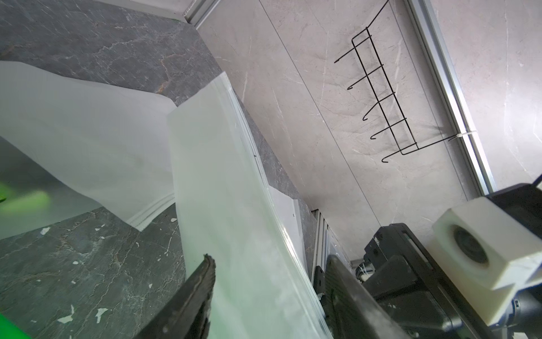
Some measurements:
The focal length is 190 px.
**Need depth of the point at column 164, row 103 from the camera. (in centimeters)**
34.5 centimeters

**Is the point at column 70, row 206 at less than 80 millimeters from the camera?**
Nope

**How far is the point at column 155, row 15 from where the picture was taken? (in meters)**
0.423 meters

